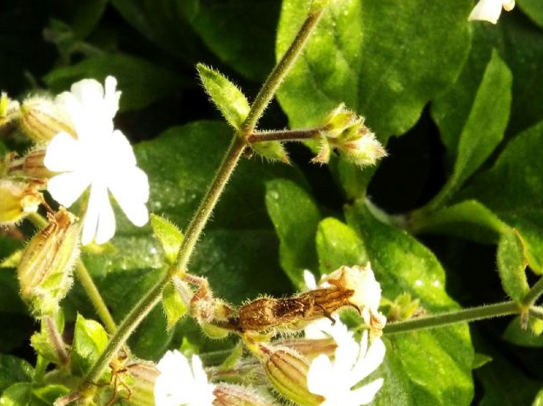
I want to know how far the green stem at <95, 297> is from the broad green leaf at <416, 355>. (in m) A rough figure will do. 0.07 m
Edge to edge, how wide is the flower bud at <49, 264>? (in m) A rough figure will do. 0.01 m
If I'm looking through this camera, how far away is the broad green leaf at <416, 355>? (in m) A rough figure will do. 0.36 m
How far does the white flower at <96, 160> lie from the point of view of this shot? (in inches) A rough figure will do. 11 in
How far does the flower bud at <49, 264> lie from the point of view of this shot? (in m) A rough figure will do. 0.29 m
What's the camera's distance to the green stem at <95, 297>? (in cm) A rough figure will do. 32 cm
